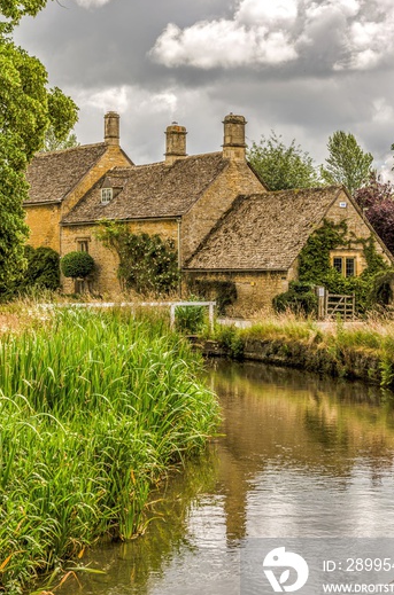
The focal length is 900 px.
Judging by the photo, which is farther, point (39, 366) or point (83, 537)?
point (39, 366)

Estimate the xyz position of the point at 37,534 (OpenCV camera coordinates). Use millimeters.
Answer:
(-1445, 2150, 8258)

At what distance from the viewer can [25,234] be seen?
91.4ft

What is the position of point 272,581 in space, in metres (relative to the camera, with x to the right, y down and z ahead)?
(0.71, 2.68, 8.62)

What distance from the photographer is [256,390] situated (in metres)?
21.6

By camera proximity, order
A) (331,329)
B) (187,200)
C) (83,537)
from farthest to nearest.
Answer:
1. (187,200)
2. (331,329)
3. (83,537)

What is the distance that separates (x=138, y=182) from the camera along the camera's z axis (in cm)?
4891

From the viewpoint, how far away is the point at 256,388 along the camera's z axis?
2198cm

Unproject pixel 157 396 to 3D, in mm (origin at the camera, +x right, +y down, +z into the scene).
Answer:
(-569, 1437, 13232)

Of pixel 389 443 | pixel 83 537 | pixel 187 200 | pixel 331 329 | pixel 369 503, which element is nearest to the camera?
pixel 83 537

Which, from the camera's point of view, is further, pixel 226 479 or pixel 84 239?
pixel 84 239

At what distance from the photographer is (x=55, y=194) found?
5088 centimetres

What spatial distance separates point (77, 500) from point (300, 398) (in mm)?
11884

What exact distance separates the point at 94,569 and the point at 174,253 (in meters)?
35.1

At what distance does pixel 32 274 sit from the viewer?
49369 millimetres

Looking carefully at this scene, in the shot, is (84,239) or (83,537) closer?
(83,537)

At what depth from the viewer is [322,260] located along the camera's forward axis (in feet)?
127

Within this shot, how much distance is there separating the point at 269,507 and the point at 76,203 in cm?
4097

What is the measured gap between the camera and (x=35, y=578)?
327 inches

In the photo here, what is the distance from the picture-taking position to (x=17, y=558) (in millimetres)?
7973

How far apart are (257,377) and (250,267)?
50.8ft

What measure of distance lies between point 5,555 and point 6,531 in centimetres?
20

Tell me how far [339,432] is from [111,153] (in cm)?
3812
